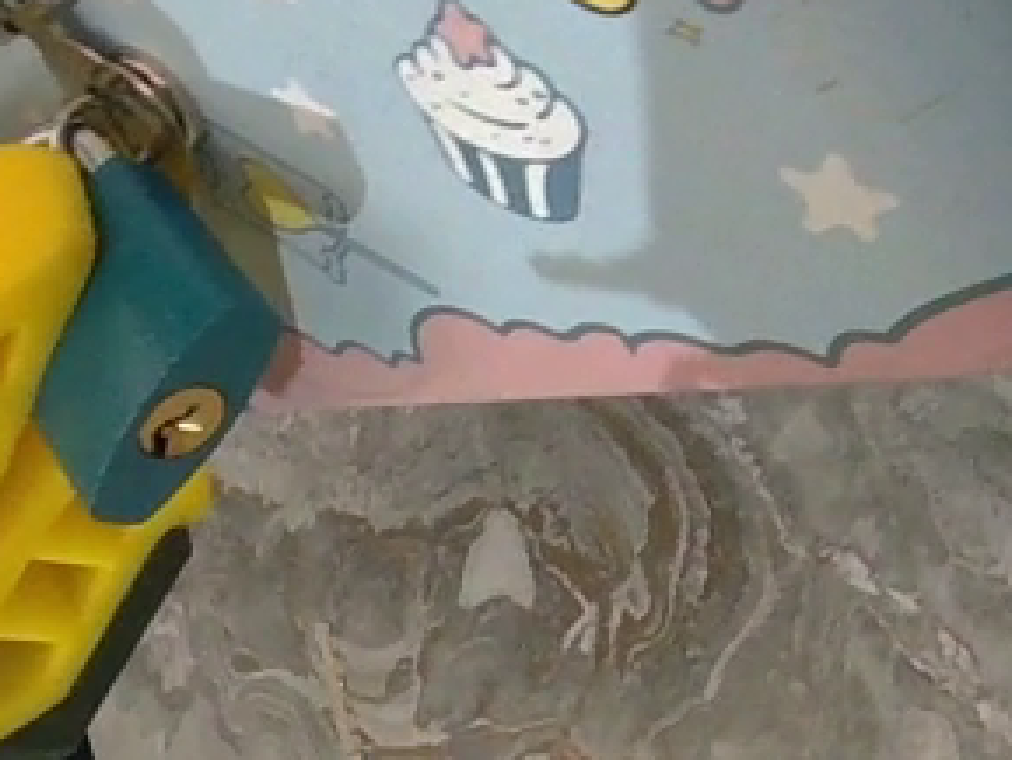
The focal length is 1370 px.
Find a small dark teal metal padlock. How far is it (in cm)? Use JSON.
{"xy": [152, 341], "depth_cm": 11.9}
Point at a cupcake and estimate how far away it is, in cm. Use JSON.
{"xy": [498, 124], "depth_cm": 10.0}
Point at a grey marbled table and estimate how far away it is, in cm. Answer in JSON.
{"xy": [936, 663], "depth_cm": 16.0}
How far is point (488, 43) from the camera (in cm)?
9.5
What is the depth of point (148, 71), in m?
0.128
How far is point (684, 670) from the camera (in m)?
0.194
